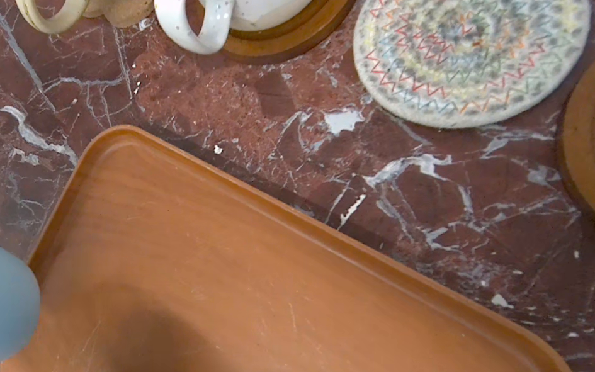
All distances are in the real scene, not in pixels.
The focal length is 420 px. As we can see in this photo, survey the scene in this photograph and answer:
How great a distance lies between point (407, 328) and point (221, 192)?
0.417ft

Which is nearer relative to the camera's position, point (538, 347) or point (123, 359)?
point (538, 347)

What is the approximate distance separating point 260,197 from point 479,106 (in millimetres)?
118

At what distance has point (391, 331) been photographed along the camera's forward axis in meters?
0.235

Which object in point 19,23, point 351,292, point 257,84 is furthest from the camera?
point 19,23

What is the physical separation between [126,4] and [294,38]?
0.143 meters

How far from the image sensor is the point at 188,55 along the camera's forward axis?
311mm

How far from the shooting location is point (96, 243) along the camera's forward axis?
11.03 inches

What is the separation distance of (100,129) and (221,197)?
0.119 meters

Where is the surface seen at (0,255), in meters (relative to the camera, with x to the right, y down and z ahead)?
(-0.163, 0.035, 0.203)

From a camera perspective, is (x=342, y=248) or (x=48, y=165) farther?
(x=48, y=165)

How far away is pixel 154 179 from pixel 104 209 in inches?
1.76

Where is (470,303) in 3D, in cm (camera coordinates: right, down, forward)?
(7.6, 5.2, 22.3)

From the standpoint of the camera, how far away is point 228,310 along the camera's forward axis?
252 mm

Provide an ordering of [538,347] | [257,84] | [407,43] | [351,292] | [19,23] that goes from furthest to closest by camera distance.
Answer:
[19,23] > [257,84] > [407,43] > [351,292] > [538,347]

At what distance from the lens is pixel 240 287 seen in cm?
25.4

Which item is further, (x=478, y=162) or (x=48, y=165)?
(x=48, y=165)

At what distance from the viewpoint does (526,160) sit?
0.826 feet

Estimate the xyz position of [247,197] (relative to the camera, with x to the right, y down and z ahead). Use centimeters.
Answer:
(-3.2, 0.7, 26.7)

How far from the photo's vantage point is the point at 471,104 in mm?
256

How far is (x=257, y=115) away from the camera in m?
0.286

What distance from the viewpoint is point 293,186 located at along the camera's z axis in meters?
0.270

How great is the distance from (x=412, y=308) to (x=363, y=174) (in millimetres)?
73
